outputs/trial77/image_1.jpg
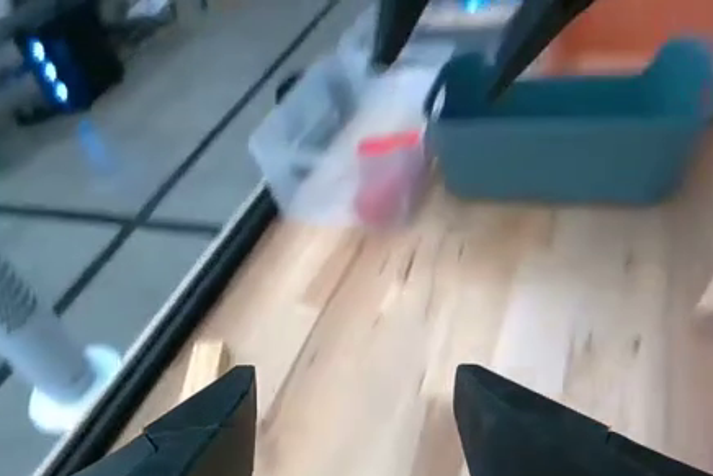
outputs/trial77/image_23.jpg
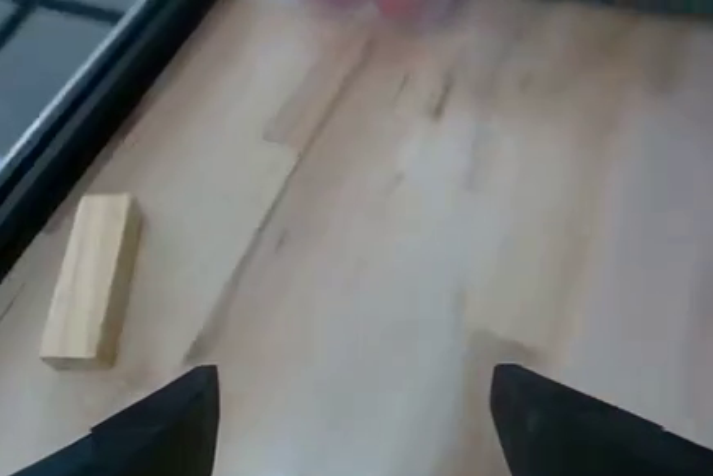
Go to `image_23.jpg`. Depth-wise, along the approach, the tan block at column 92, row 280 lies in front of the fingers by 11 cm.
